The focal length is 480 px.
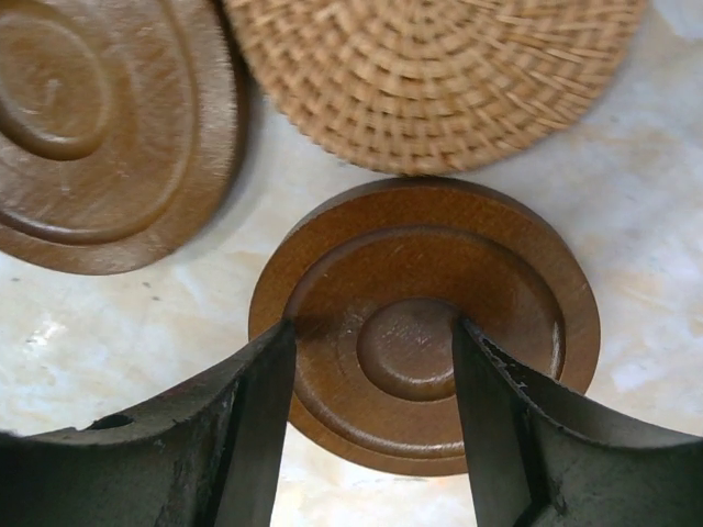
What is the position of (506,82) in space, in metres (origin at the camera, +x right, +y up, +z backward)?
(0.038, 0.045, -0.115)

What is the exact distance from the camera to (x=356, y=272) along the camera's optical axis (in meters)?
0.14

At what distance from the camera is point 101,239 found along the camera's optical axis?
0.486ft

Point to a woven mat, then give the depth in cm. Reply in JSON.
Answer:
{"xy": [436, 77], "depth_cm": 11.7}

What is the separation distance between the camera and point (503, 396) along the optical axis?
0.09 m

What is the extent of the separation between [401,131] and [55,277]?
130 mm

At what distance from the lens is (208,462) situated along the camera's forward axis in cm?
7.5

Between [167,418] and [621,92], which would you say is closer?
[167,418]

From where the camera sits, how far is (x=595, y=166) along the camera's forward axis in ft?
0.41

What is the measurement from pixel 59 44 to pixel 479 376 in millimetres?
133

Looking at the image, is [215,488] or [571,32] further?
[571,32]

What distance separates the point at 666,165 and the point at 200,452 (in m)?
0.13

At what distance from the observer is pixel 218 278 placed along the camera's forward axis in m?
0.16

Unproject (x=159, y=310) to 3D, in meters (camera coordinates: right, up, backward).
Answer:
(-0.066, -0.016, -0.169)

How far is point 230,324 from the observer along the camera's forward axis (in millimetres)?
168

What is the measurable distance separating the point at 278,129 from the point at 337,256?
4.0cm

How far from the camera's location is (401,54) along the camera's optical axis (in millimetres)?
116
